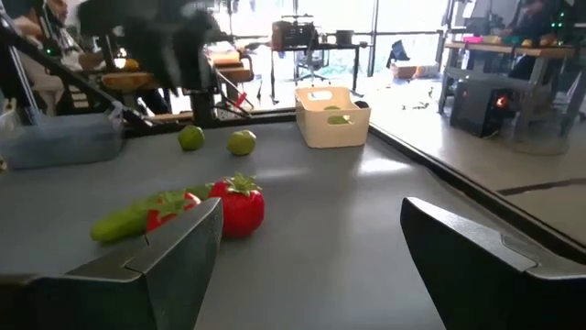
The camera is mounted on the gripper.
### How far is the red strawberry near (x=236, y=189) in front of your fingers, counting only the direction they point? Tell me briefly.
Approx. 7.6 in.

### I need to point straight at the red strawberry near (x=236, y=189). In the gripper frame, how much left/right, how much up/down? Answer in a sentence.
Aligning the claw with the red strawberry near (x=236, y=189) in the gripper's own frame takes 2.7 in to the left and 3.1 in down.

